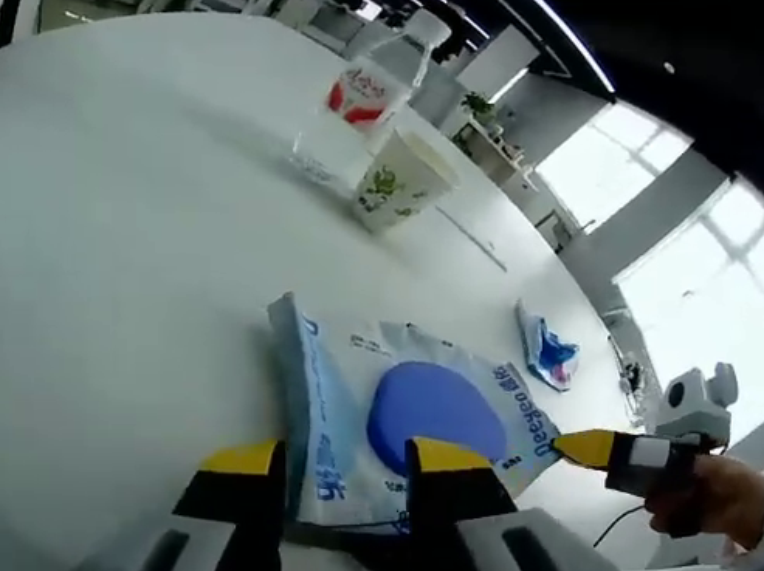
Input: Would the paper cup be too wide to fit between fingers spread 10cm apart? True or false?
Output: False
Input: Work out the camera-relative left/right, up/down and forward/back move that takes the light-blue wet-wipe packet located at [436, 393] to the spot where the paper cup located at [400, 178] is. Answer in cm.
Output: Left: 1.1cm, up: 15.0cm, forward: 5.8cm
